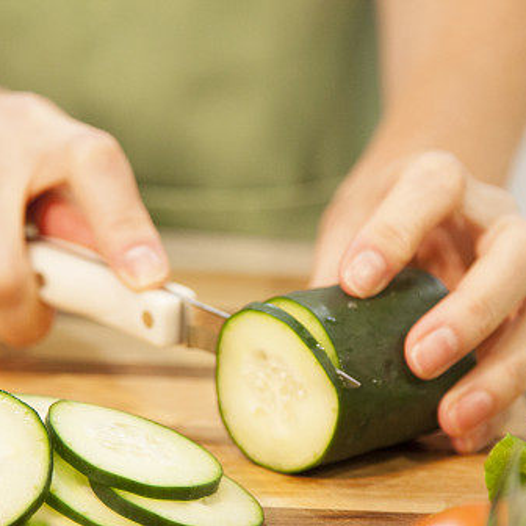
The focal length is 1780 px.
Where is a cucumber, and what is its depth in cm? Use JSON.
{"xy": [306, 378], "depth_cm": 62.3}
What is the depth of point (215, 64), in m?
0.918
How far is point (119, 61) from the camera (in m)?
0.901
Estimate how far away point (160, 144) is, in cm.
92.3
